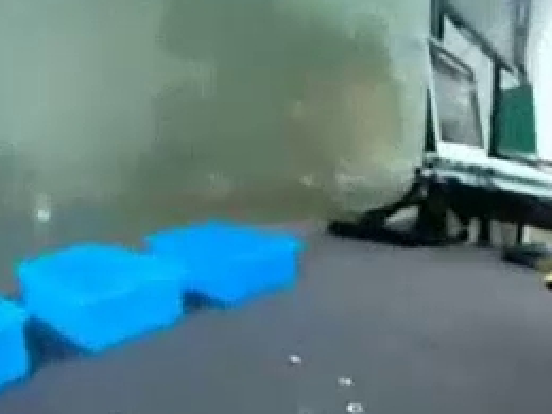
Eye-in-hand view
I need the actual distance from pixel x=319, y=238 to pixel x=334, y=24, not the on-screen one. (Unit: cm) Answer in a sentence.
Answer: The segment joining pixel x=319, y=238 and pixel x=334, y=24 has a length of 55.0 cm.
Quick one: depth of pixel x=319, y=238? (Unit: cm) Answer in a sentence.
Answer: Pixel x=319, y=238 is at a depth of 79.3 cm.
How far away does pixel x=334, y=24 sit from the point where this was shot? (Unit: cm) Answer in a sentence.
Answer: The camera depth at pixel x=334, y=24 is 101.9 cm.
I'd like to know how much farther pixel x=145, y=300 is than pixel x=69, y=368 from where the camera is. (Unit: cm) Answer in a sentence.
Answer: Pixel x=145, y=300 sits deeper in the scene than pixel x=69, y=368, by 7.1 cm.
